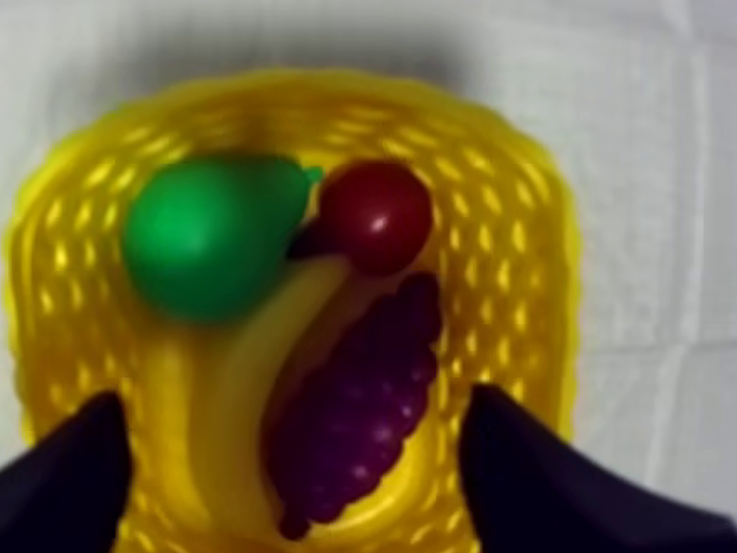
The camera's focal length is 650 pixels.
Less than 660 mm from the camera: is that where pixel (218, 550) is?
yes

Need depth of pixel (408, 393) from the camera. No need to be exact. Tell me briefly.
252 mm from the camera.

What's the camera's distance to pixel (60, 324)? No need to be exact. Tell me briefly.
About 199 mm from the camera.

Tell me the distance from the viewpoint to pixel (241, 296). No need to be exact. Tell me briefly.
About 243 mm.

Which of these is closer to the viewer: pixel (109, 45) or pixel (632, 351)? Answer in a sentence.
Pixel (109, 45) is closest.

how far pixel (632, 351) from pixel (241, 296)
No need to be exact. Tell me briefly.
Estimated: 206 mm.

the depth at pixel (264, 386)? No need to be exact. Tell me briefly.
263 mm.

